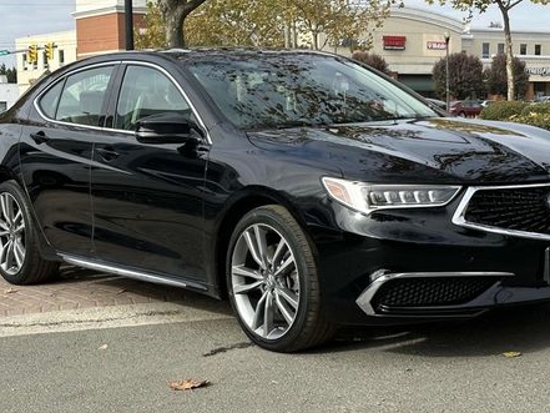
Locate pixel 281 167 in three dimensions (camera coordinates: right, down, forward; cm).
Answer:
(3, -20, 455)

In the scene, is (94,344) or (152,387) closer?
(152,387)

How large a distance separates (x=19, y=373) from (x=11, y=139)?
98.3 inches

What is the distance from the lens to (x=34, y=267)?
6670 mm

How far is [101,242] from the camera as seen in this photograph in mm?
5758

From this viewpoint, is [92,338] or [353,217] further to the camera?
[92,338]

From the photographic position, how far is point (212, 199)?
4878 millimetres

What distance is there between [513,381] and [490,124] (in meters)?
1.81

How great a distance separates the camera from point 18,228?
6.73 meters

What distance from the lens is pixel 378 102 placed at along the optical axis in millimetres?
5617

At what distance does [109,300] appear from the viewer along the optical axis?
6283mm

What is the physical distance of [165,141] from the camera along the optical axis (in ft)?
17.1

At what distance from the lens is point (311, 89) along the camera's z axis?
5499 mm

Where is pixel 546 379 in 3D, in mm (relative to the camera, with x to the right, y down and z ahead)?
(1261, 805, 4077)

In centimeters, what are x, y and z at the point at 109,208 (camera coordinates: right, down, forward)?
(-104, 2, 563)

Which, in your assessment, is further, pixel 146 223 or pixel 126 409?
pixel 146 223

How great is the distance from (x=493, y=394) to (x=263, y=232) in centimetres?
147

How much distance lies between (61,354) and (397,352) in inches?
73.6

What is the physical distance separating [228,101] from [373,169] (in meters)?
1.29

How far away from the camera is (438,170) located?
4.24 metres

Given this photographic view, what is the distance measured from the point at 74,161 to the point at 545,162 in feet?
10.1
